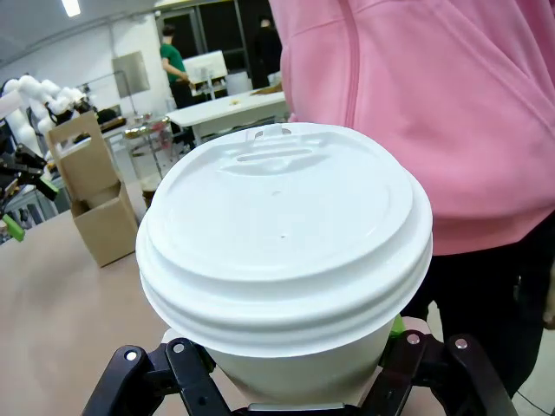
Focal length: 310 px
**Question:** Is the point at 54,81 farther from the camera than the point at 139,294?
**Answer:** yes

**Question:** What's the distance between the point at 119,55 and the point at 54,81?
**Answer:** Best guess: 136 cm.

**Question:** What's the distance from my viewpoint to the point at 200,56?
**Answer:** 438 cm.

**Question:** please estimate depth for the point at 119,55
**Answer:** Maybe 493 cm.

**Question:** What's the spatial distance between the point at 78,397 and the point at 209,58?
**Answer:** Approximately 507 cm.

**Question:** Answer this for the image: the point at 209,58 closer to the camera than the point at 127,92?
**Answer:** yes

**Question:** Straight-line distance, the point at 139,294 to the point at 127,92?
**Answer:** My estimate is 611 cm.

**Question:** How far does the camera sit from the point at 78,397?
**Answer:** Around 23 cm.

